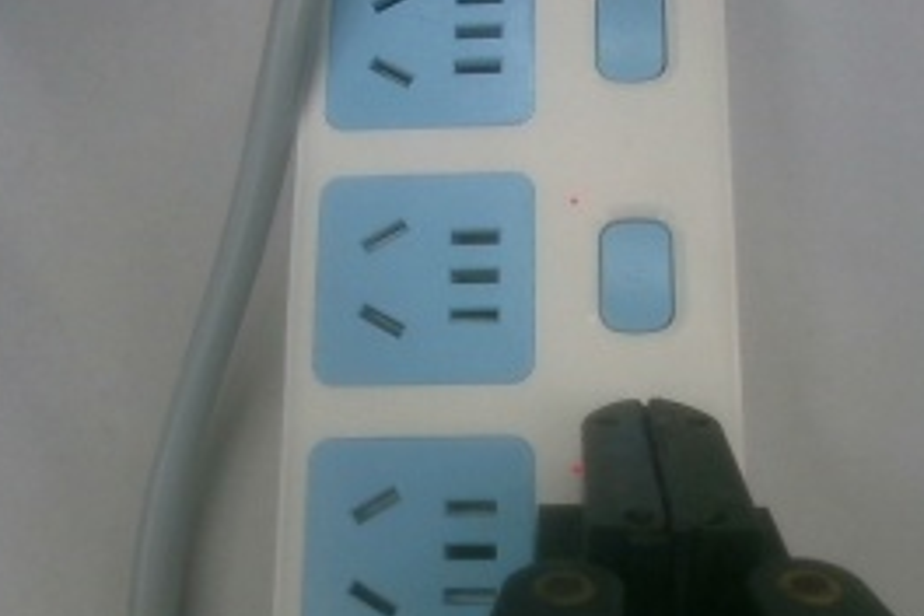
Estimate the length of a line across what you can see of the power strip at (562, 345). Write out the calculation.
True size ≈ 7.0 cm
Endpoints: (287, 335), (738, 353)
Apparent size = sqrt((738 - 287)^2 + (353 - 335)^2) = 451 px
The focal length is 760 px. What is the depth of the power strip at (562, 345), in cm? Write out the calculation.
Distance from the camera = focal length * true size / apparent size = 760 * 7.0 / 451 = 11.8 cm
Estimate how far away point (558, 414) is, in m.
0.115
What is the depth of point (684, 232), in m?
0.119
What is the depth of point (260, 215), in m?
0.138
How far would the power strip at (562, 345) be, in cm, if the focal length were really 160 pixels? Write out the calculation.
Distance from the camera = focal length * true size / apparent size = 160 * 7.0 / 451 = 2.5 cm
